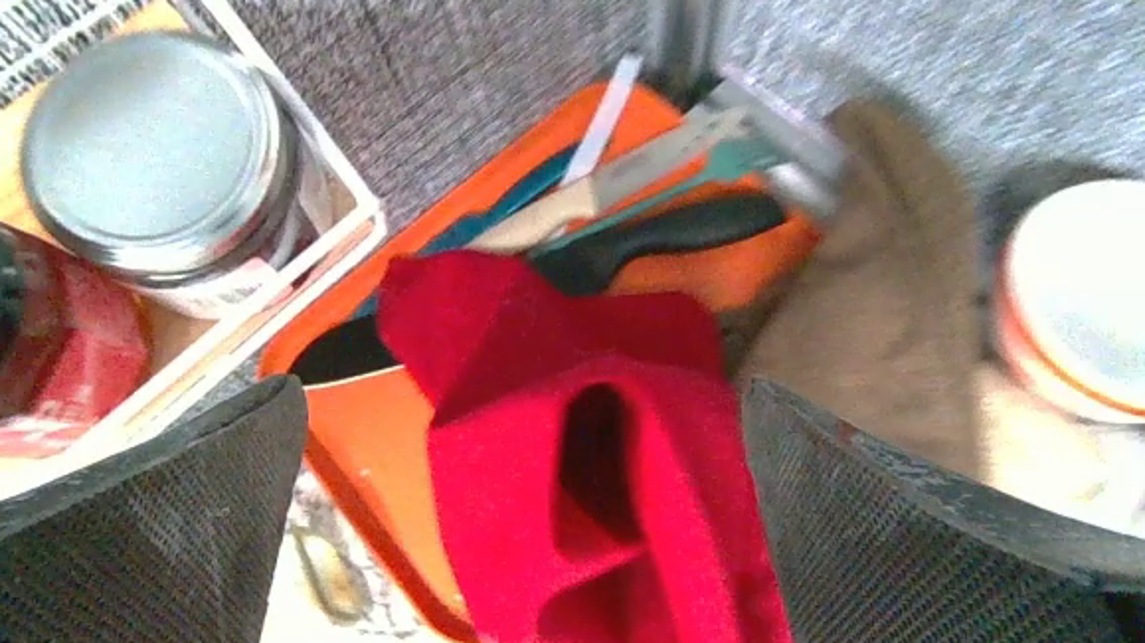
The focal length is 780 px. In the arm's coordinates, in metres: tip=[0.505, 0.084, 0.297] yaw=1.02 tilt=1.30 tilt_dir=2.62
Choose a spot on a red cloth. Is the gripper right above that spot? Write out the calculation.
Red cloth: pixel (629, 400)
Where the gripper would land: (562, 548)
Error right in the image ≈ 0.034 m
Error up in the image ≈ 0.054 m
Image right, in the arm's axes = (cos(yaw), sin(yaw)) = (cos(1.02), sin(1.02)) = (0.523, 0.852)
Image up, in the arm's axes = (-sin(yaw), cos(yaw)) = (-0.852, 0.523)
Move = error right × image right + error up × image up = 0.034 × (0.523, 0.852) + 0.054 × (-0.852, 0.523) = (-0.028, 0.057) m
Target = tip + move = (0.505, 0.084) + (-0.028, 0.057) = (0.477, 0.141) m
Distance to move = √((-0.028)² + 0.057²) = 0.064 m
Lined up (within 0.02 m)? 0.064 ≥ 0.02, so no
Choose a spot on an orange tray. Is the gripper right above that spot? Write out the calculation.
Orange tray: pixel (368, 424)
Where the gripper would land: (562, 548)
Error right in the image ≈ -0.111 m
Error up in the image ≈ 0.070 m
Image right, in the arm's axes = (cos(yaw), sin(yaw)) = (cos(1.02), sin(1.02)) = (0.523, 0.852)
Image up, in the arm's axes = (-sin(yaw), cos(yaw)) = (-0.852, 0.523)
Move = error right × image right + error up × image up = -0.111 × (0.523, 0.852) + 0.070 × (-0.852, 0.523) = (-0.118, -0.058) m
Target = tip + move = (0.505, 0.084) + (-0.118, -0.058) = (0.387, 0.026) m
Distance to move = √((-0.118)² + (-0.058)²) = 0.131 m
Lined up (within 0.02 m)? 0.131 ≥ 0.02, so no
